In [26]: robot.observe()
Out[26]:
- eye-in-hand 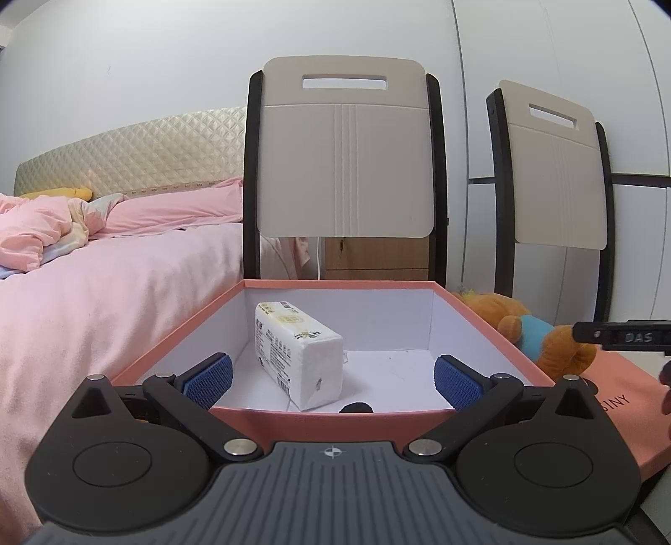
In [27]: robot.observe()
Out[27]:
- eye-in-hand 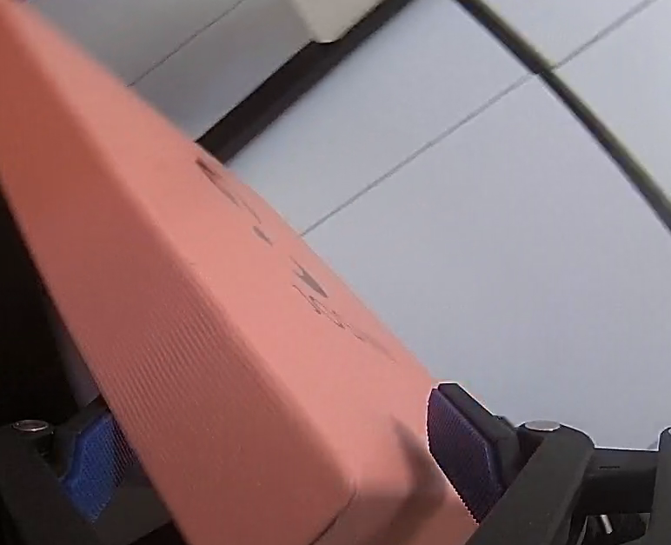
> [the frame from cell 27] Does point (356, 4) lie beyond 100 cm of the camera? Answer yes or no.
no
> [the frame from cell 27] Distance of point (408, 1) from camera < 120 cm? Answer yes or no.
yes
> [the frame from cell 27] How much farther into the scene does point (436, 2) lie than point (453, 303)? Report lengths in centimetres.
10.6 cm
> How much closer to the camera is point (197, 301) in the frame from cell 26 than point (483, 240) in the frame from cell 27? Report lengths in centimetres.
27.3 cm
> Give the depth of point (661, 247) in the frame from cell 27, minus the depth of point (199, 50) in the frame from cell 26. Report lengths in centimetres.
-58.2 cm
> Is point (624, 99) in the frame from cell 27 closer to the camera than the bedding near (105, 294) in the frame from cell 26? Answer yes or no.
no
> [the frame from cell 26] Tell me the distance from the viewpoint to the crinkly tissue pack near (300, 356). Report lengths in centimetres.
31.8 cm
